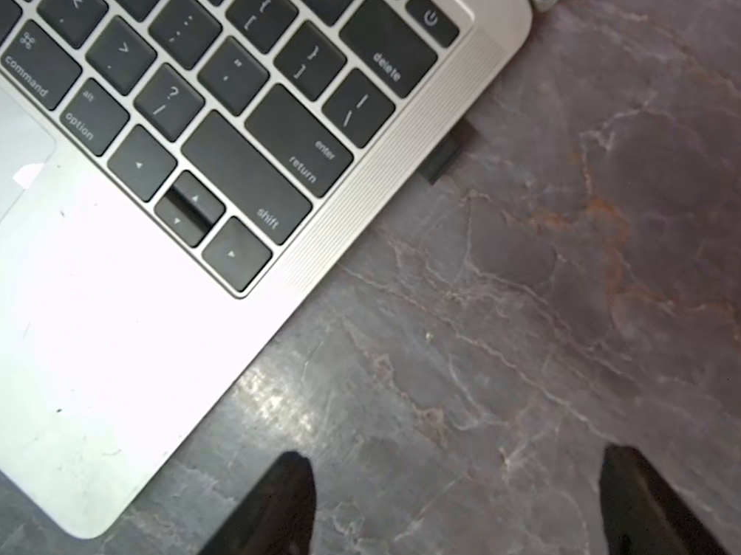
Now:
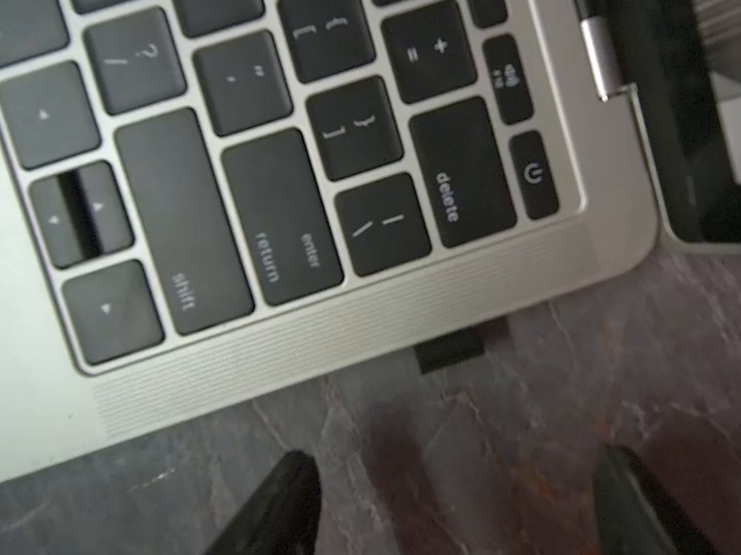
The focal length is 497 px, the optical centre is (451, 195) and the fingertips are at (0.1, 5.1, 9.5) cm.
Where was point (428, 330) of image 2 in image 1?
[419, 156]
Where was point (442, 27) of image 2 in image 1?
out of view
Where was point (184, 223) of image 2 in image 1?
[246, 178]
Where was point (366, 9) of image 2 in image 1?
out of view
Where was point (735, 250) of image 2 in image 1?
out of view
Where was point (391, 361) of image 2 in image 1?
[411, 193]
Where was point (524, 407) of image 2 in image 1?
[516, 176]
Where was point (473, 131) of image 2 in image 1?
[380, 17]
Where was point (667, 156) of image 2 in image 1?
out of view
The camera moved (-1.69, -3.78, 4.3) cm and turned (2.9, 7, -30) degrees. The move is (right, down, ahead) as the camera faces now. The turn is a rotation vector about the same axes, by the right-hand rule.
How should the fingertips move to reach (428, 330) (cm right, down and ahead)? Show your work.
Same point in image 1: (419, 156)
Lens distortion: small
Without the rotation = (419, 156) rotated by (-2.9, -7, 30) degrees = (378, 153)
Disparity in y = 153 - 330 = -177 px
Pixels from centre = 153 - 195 = -42 px
Depth = (focal length · move down - pixels from centre · move ahead) / disparity = (497 · (-3.78) - (-42) · 4.3) / (-177) = (-1878.66 - (-180.6)) / (-177) = -1698.06 / (-177) = 9.6 cm
Right of the camera ≈ -0.4 cm
Down from the camera ≈ 2.4 cm
Offset = (right, down, depth) - fingertips = (-0.4, 2.4, 9.6) - (0.1, 5.1, 9.5) = (-0.5, -2.7, 0.1) cm
Would closing now pinch that exact spot? no
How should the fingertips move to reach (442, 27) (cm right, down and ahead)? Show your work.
Same point in image 1: out of view, so can't triangulate
Depth ≈ 10.0 cm
Right of the camera ≈ -0.2 cm
Down from the camera ≈ -3.1 cm
Offset = (right, down, depth) - fingertips = (-0.2, -3.1, 10.0) - (0.1, 5.1, 9.5) = (-0.3, -8.2, 0.5) cm
Would closing now pinch that exact spot? no
